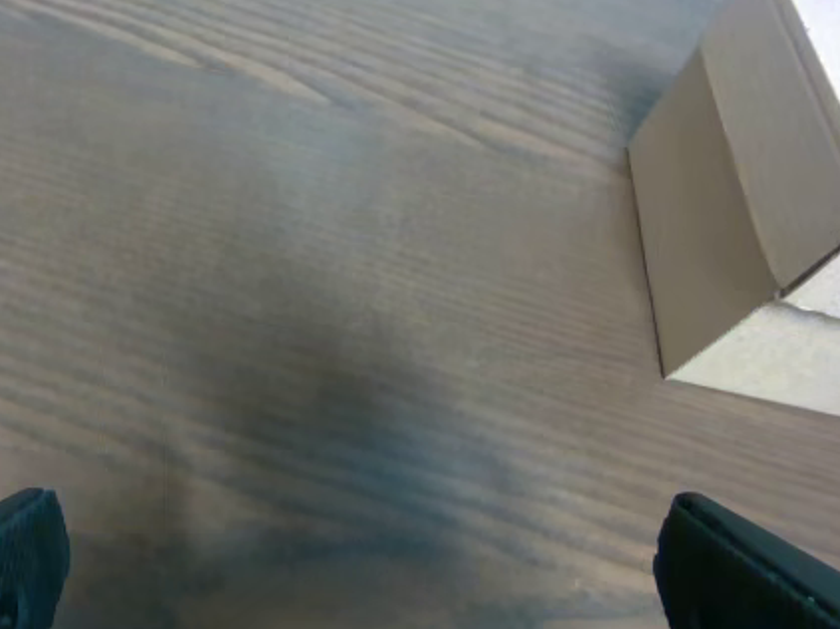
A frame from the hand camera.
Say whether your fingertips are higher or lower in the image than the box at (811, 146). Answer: lower
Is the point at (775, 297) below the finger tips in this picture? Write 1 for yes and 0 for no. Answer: 0
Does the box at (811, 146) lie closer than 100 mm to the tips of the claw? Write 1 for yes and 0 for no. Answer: 0
